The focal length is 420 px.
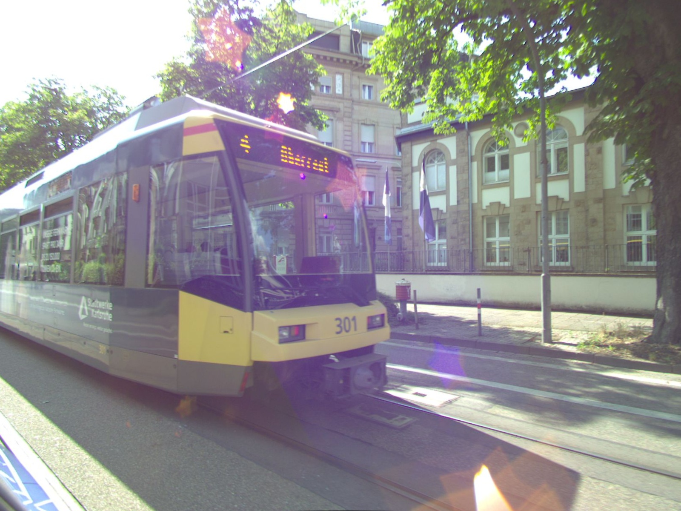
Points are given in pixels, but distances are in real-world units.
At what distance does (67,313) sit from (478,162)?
17821 mm

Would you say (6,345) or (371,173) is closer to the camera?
(371,173)

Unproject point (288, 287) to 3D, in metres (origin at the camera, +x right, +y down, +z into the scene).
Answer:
(-0.43, 0.26, 3.54)

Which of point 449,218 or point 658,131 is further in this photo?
point 449,218

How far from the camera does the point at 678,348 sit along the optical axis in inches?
251

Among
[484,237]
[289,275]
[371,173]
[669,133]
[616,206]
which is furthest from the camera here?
[484,237]

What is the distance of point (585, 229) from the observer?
16.6 m

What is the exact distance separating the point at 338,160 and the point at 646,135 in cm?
557

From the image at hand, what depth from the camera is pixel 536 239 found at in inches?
703

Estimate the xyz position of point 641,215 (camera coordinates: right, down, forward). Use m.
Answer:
(12.30, -1.59, 17.20)

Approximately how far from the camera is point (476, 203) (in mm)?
19633

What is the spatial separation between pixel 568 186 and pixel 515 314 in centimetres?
860

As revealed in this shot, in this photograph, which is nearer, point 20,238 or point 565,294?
point 20,238

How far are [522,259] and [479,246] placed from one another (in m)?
2.05

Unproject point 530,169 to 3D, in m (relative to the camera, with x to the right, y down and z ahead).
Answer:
(8.12, -3.57, 18.05)

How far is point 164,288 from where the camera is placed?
13.6ft

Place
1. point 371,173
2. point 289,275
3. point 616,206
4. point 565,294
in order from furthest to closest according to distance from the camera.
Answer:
point 616,206
point 565,294
point 371,173
point 289,275

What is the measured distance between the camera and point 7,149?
75.9 ft

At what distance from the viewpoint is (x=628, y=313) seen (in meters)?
10.5

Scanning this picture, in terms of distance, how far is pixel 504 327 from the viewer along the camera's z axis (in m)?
9.44

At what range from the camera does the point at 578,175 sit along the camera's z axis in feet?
54.9

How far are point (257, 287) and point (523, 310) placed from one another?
10.4 m

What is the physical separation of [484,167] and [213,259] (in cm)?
1811
